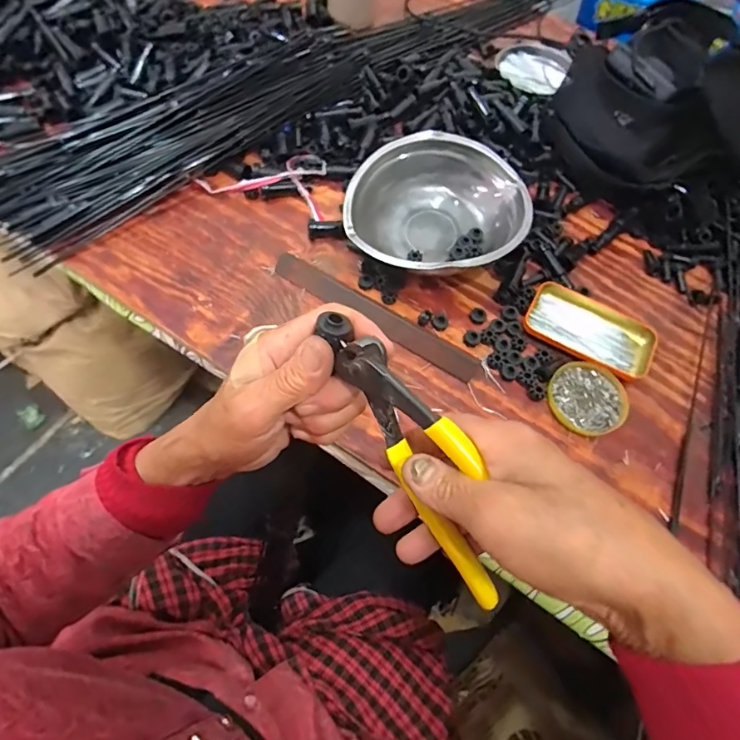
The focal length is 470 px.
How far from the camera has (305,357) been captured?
0.247 meters

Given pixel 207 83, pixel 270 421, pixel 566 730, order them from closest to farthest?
1. pixel 270 421
2. pixel 207 83
3. pixel 566 730

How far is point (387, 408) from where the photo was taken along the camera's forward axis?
0.842 ft

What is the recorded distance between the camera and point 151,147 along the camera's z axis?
0.629m

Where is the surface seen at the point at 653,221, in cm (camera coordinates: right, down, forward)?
(38.0, -19.9, 63.7)

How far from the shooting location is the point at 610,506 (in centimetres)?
18.6

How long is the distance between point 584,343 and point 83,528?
52.3cm

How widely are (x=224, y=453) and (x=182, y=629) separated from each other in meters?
0.329

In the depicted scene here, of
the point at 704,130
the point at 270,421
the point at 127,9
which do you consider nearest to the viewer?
the point at 270,421

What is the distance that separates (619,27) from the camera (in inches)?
25.98

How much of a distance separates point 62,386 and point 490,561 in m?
1.078

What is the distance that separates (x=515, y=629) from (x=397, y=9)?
131.4 cm

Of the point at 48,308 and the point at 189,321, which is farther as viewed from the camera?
the point at 48,308

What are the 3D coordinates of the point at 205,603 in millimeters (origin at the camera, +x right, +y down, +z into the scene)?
(-182, 258, 525)

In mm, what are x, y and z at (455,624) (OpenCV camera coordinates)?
(196, 587, 1093)

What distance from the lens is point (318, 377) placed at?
0.828 ft

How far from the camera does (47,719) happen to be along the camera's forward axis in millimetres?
222

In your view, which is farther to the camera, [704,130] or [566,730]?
[566,730]

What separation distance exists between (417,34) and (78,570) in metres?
0.937

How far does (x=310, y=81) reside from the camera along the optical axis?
69.6cm

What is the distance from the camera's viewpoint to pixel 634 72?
0.609m

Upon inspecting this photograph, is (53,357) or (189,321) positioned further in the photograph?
(53,357)

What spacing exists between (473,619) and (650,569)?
1065mm
